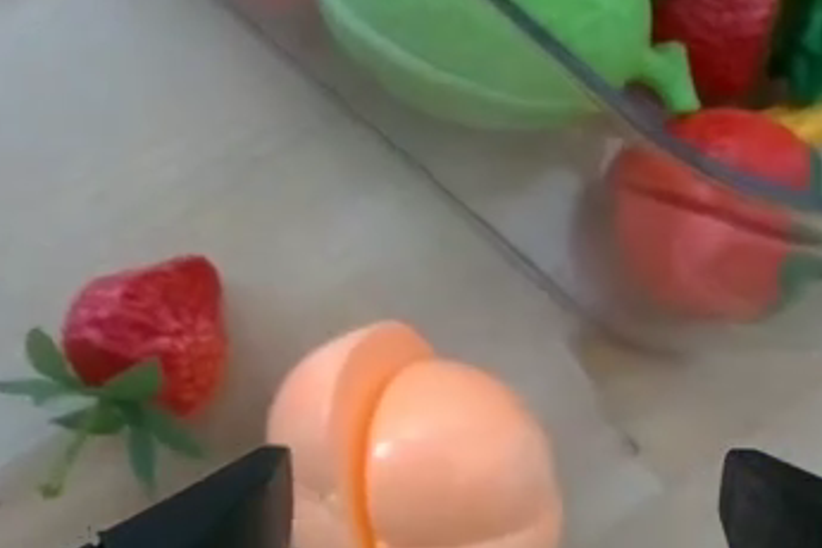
Which half, bottom or top, does the strawberry at pixel column 139, row 360 occupy after the frame is given a three-quarter turn clockwise?
=> bottom
If you traced a finger across the picture starting from its right side, would it hit the peach-coloured toy fruit at pixel column 415, row 437 after the strawberry at pixel column 139, row 360?
=> no
